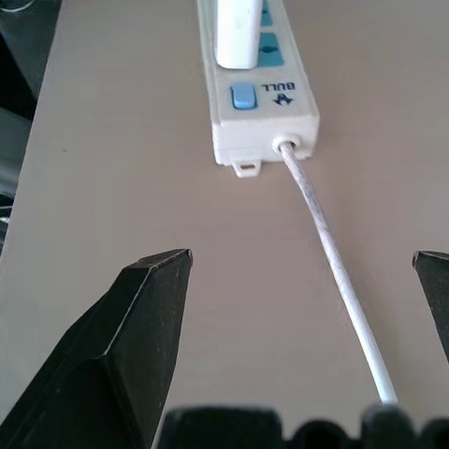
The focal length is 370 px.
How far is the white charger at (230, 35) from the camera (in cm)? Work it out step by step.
True size ≈ 2.3 cm
Edge pixels: (215, 35), (259, 35)
Apparent size = 259 − 215 = 44 px
Depth = focal length × true size ÷ apparent size = 370 × 2.3 ÷ 44 = 19.3 cm
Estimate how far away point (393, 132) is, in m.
0.247
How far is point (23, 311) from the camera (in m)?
0.165
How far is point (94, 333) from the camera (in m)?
0.061
